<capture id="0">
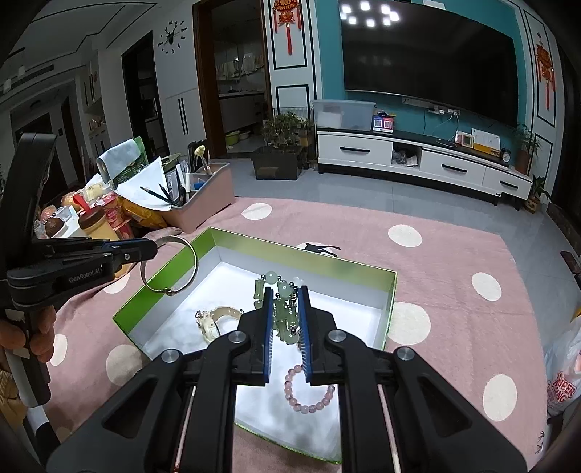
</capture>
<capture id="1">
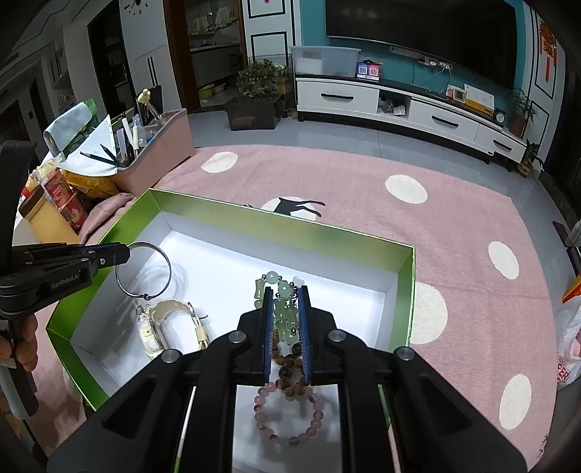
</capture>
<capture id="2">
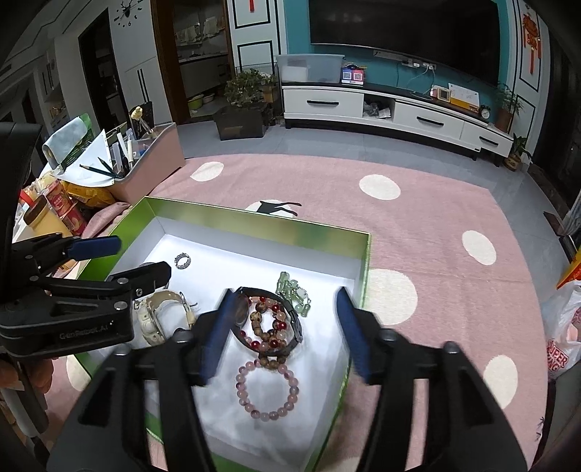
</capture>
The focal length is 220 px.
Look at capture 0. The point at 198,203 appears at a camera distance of 46.2 cm.
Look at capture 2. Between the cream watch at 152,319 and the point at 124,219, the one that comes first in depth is the cream watch at 152,319.
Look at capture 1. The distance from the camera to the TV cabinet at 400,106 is 132.6 cm.
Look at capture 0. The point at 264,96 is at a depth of 339.4 cm.
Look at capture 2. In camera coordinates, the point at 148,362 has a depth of 6.1 cm.
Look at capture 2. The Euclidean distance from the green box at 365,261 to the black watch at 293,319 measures 7.8 cm.
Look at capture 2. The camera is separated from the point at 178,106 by 209.3 cm.
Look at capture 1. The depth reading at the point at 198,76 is 219.0 cm.
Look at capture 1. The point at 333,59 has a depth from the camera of 116.5 cm.
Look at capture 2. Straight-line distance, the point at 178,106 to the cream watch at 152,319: 274.8 cm.
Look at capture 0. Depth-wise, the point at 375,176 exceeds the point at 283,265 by 138.9 cm.
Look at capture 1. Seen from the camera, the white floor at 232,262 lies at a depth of 23.4 cm.
